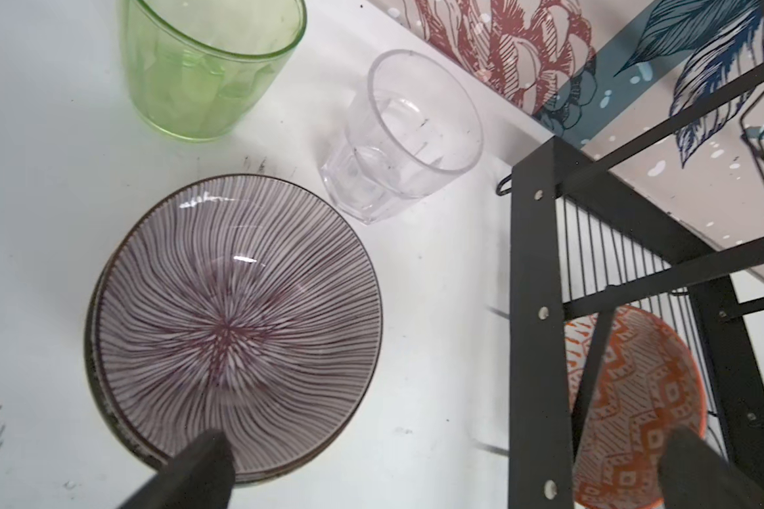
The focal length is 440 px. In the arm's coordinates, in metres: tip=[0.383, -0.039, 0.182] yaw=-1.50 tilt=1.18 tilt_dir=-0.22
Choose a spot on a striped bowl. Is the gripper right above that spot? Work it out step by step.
Striped bowl: at (236, 329)
Spot straight below the gripper: (271, 487)
Error right in the picture ≈ -0.018 m
Error up in the picture ≈ 0.063 m
Picture right, in the arm's axes = (cos(yaw), sin(yaw)) = (cos(-1.50), sin(-1.50)) = (0.071, -0.997)
Picture up, in the arm's axes = (-sin(yaw), cos(yaw)) = (0.997, 0.071)
Move = error right × picture right + error up × picture up = -0.018 × (0.071, -0.997) + 0.063 × (0.997, 0.071) = (0.062, 0.022) m
Goal = tip + move = (0.383, -0.039) + (0.062, 0.022) = (0.445, -0.017) m
Distance to move = √(0.062² + 0.022²) = 0.066 m
Lined up (within 0.02 m)? 0.066 ≥ 0.02, so no
